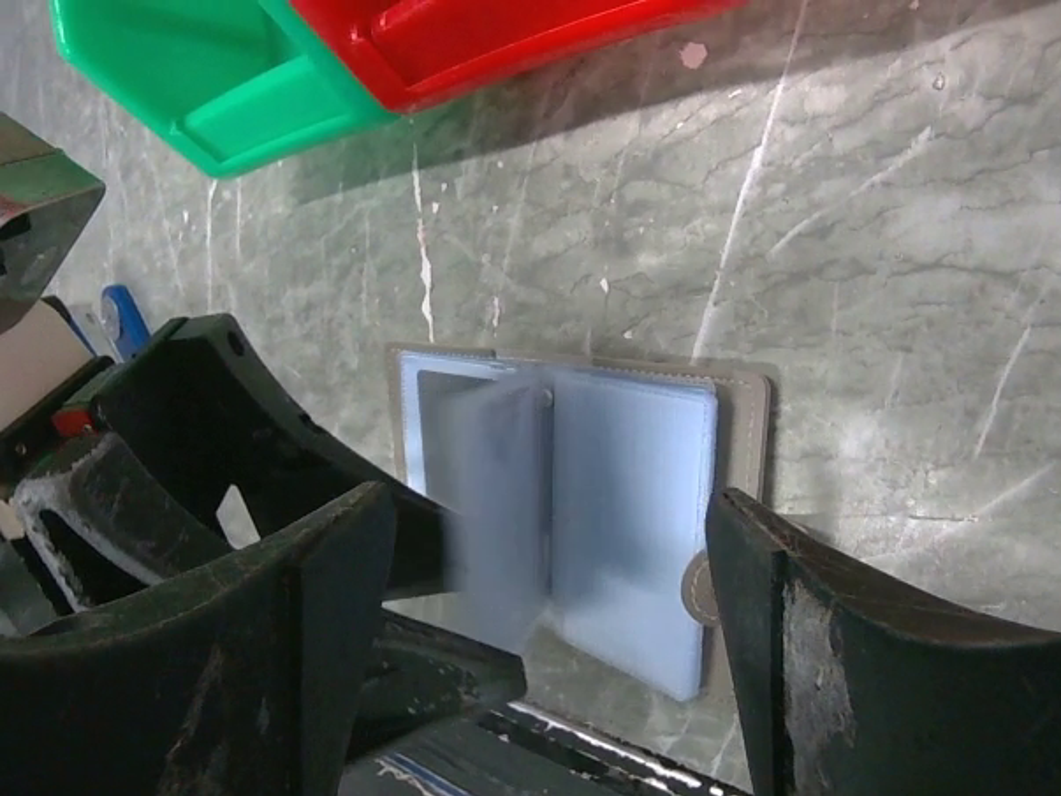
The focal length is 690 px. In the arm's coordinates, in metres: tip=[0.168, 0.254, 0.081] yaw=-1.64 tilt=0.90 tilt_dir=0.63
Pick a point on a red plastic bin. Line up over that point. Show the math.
Red plastic bin: pixel (419, 53)
Going straight down, the gripper lands at: (708, 436)
Offset right in the image ~ -0.068 m
Offset up in the image ~ 0.102 m
Image right, in the arm's axes = (cos(yaw), sin(yaw)) = (cos(-1.64), sin(-1.64)) = (-0.069, -0.998)
Image up, in the arm's axes = (-sin(yaw), cos(yaw)) = (0.998, -0.069)
Move = offset right * image right + offset up * image up = -0.068 * (-0.069, -0.998) + 0.102 * (0.998, -0.069) = (0.106, 0.061) m
Goal = tip + move = (0.168, 0.254) + (0.106, 0.061) = (0.274, 0.315) m
Length of the move = sqrt(0.106**2 + 0.061**2) = 0.122 m
Lined up before the move (within 0.02 m)? 0.122 >= 0.02, so no
